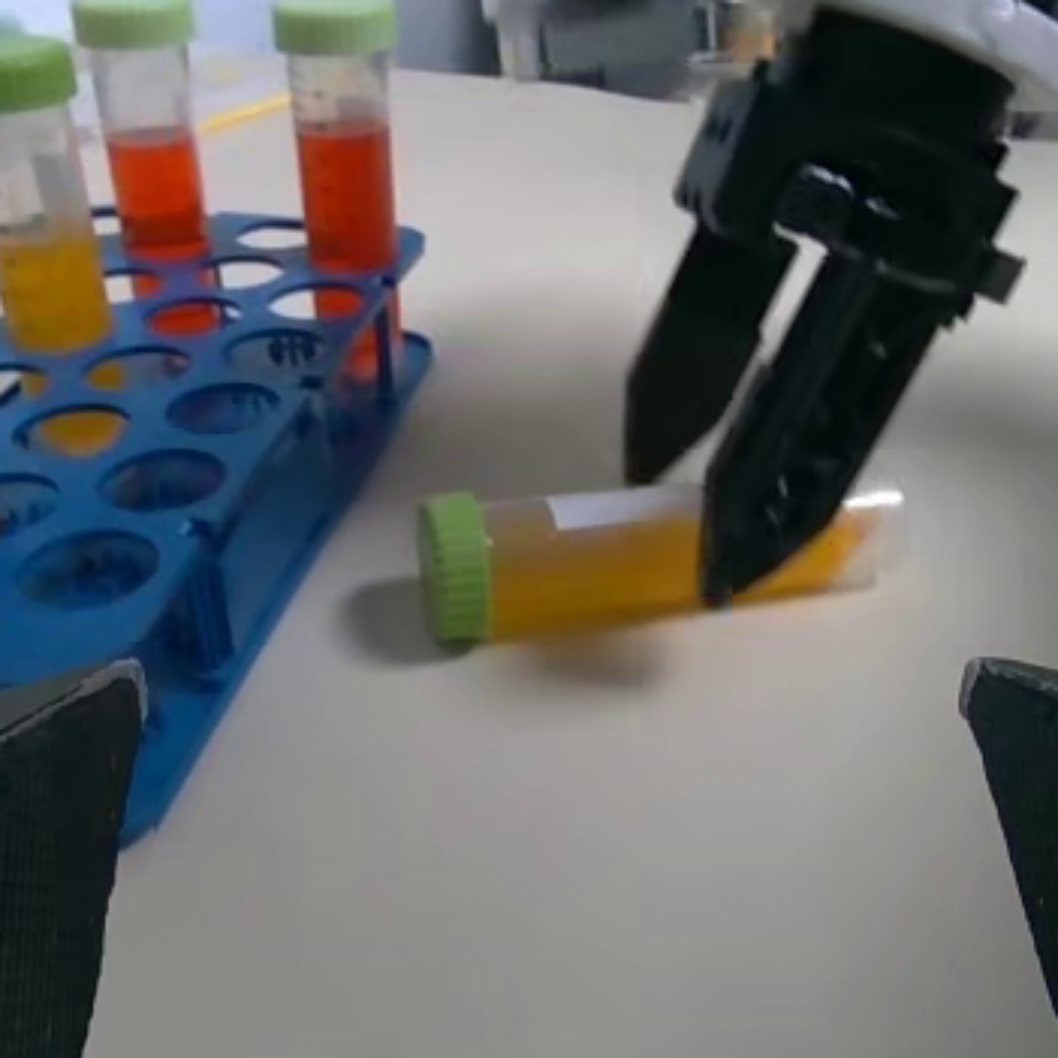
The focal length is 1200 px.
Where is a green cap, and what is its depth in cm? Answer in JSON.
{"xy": [333, 22], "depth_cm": 32.0}
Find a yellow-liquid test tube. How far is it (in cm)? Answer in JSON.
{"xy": [4, 88], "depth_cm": 27.5}
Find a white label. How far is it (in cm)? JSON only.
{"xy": [628, 504], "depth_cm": 27.2}
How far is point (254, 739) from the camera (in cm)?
25.6
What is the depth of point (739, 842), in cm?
22.8
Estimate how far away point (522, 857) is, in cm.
22.7
